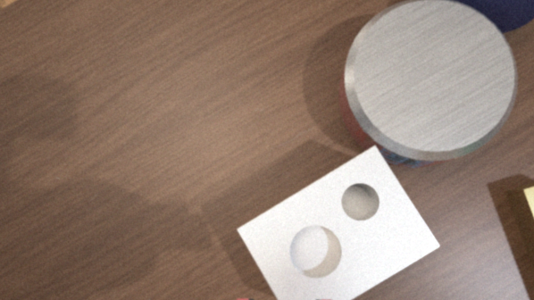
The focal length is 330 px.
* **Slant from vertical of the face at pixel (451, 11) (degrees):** 90 deg
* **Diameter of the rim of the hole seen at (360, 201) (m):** 0.017 m
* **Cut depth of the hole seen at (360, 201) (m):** 0.021 m
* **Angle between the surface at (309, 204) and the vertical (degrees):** 90 deg
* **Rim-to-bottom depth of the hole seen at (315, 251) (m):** 0.008 m
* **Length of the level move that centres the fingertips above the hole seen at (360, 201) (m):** 0.047 m
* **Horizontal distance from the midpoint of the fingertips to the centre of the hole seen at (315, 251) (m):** 0.017 m
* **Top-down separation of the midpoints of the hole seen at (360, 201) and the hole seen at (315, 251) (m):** 0.030 m
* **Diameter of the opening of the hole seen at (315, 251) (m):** 0.024 m
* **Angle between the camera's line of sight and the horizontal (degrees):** 78 deg
